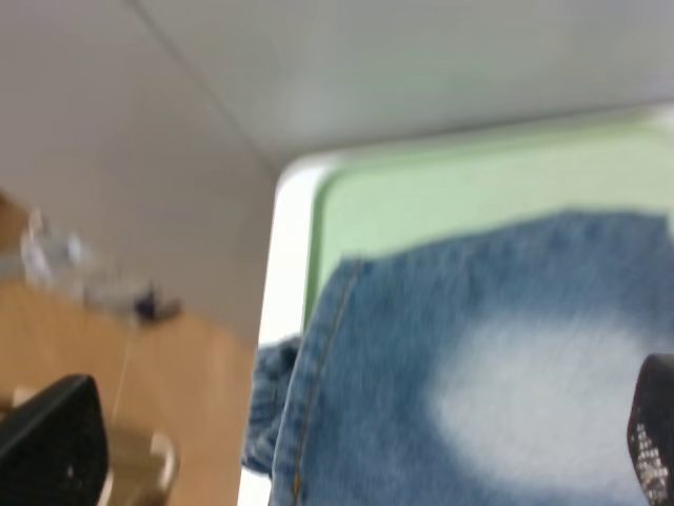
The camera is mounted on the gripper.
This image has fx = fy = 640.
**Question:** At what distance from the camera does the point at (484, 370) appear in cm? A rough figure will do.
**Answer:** 40 centimetres.

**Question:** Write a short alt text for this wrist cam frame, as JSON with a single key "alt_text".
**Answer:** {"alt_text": "Faded blue denim lying on a pale green surface with a white edge, with dark gripper tips at the lower corners."}

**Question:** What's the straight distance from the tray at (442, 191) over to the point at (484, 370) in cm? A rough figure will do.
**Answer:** 14 centimetres.

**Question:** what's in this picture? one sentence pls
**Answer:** A blurry close-up of a piece of blue denim with a pale worn patch, draped on a light green, white-rimmed surface above a wood-colored floor, with two black gripper tips at the bottom corners.

